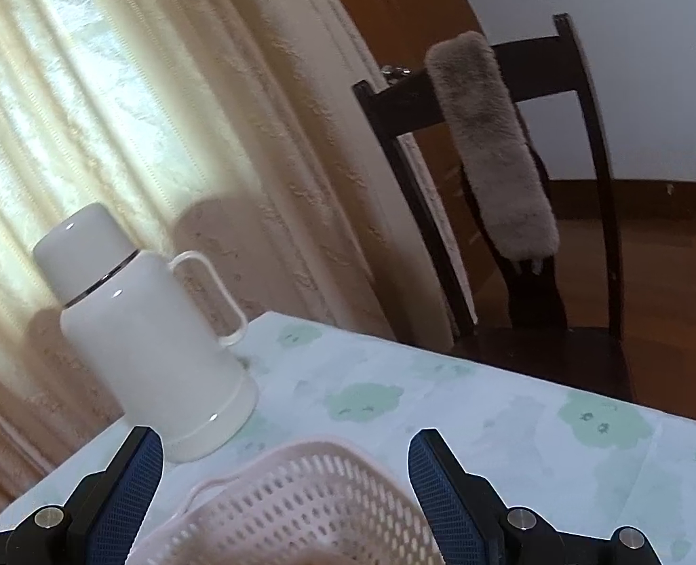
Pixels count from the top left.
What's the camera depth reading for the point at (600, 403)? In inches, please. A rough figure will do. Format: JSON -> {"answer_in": 9}
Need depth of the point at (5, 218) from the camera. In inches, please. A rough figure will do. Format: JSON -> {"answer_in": 24}
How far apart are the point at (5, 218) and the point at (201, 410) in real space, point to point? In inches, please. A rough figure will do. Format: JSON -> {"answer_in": 26}
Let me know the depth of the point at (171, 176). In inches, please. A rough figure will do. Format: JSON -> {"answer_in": 35}
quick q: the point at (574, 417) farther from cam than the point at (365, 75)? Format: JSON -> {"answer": false}
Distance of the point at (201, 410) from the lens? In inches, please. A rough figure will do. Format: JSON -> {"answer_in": 14}
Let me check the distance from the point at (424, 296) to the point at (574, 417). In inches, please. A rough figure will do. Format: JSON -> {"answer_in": 40}
